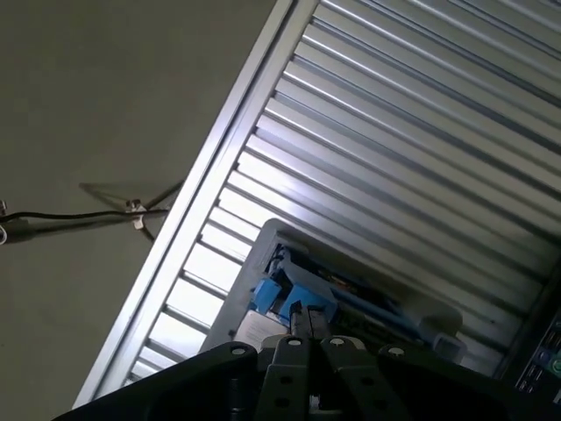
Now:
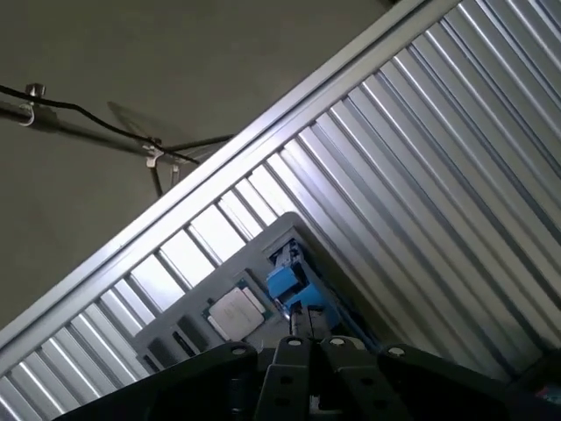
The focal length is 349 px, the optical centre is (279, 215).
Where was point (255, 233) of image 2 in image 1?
[247, 253]
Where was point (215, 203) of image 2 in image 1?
[198, 240]
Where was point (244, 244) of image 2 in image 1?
[240, 267]
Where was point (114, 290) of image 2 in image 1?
[141, 360]
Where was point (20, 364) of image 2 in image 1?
out of view
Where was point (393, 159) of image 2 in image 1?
[343, 130]
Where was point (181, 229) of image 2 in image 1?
[178, 277]
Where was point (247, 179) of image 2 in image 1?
[218, 206]
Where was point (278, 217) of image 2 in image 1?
[260, 229]
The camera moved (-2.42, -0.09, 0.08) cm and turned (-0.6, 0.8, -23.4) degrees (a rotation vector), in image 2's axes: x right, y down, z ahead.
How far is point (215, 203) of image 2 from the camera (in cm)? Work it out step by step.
In image 1: (198, 240)
Lens distortion: small
With the camera's turn undone = (198, 240) rotated by (0.6, -0.8, 23.4) degrees = (190, 201)
Disparity in x = 190 - 215 = -25 px
Pixels from centre = 190 - 279 = -89 px
Depth = (focal length * move right - pixels from centre * move ahead) / disparity = (349 * (-2.42) - (-89) * 0.08) / (-25) = (-844.58 - (-7.12)) / (-25) = -837.46 / (-25) = 33.5 cm
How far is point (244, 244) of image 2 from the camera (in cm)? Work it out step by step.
In image 1: (240, 267)
Lens distortion: small
With the camera's turn undone = (240, 267) rotated by (0.6, -0.8, 23.4) degrees = (219, 243)
Disparity in x = 219 - 244 = -25 px
Pixels from centre = 219 - 279 = -60 px
Depth = (focal length * move right - pixels from centre * move ahead) / disparity = (349 * (-2.42) - (-60) * 0.08) / (-25) = (-844.58 - (-4.8)) / (-25) = -839.78 / (-25) = 33.6 cm
